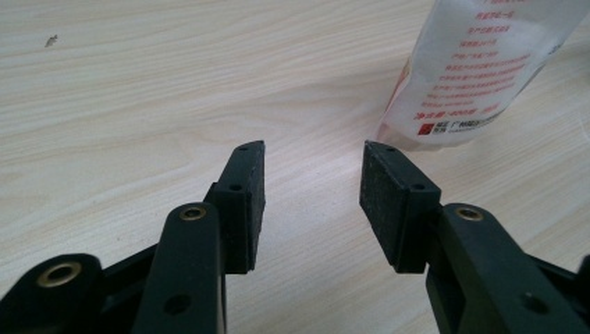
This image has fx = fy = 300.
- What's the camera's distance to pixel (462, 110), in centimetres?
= 16.4
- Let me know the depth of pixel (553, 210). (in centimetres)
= 17.9
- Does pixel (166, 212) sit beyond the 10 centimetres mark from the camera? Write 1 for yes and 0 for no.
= 1
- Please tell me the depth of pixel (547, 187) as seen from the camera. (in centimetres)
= 18.9
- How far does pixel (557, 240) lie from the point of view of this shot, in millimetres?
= 167
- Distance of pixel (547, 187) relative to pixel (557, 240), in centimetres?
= 3.8
